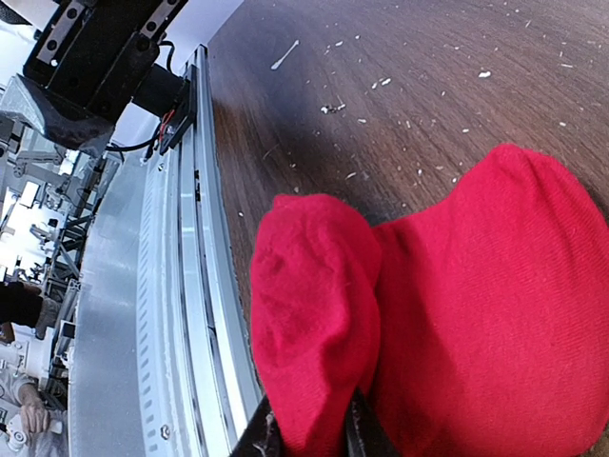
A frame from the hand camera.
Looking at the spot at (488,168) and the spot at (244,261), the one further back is the spot at (244,261).
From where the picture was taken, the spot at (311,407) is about 0.06 m away.
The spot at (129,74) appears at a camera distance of 0.14 m.
